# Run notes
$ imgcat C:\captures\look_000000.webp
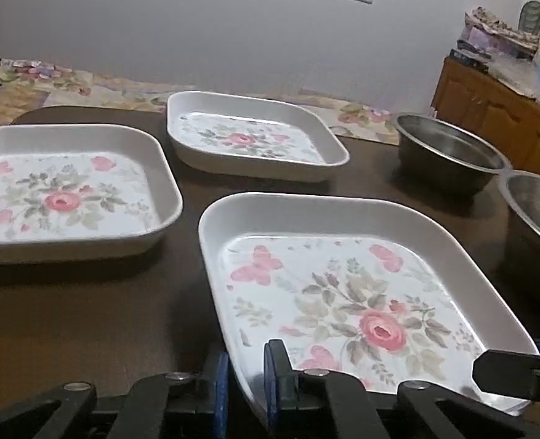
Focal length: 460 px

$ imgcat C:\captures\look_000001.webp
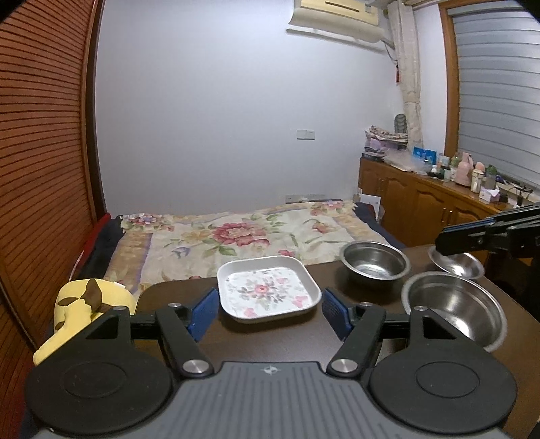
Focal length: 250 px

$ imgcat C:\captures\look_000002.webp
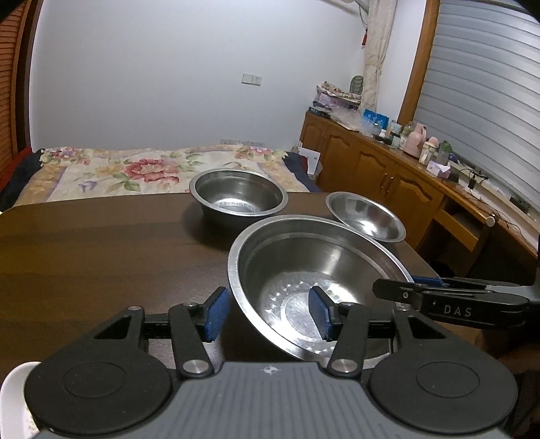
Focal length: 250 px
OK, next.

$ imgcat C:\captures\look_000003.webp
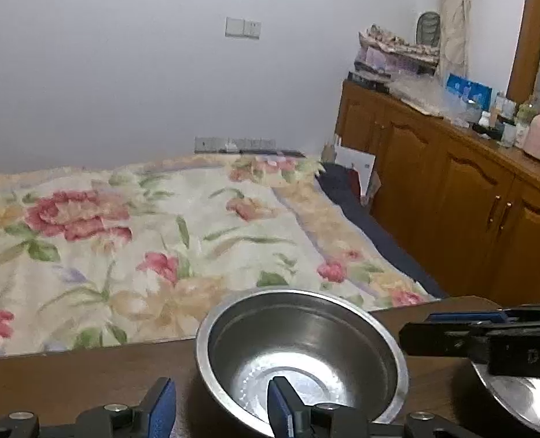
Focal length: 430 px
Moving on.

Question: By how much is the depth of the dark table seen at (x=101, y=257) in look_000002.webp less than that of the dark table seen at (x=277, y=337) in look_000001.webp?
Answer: 0.3 ft.

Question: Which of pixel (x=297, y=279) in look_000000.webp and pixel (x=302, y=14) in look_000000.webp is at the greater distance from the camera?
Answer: Pixel (x=302, y=14) in look_000000.webp.

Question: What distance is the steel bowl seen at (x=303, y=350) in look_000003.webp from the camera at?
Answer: About 1.0 ft.

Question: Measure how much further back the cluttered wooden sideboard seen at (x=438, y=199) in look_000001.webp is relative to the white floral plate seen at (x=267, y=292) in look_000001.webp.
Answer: About 3.3 ft.

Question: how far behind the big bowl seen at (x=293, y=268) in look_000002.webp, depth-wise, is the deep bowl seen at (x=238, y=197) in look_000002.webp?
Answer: About 0.4 ft.

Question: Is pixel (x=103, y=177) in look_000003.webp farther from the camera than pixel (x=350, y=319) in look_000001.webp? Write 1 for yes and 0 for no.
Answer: 1

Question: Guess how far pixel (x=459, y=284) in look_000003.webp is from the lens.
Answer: About 5.0 ft.

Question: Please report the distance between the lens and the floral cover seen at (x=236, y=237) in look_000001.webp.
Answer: About 3.9 ft.

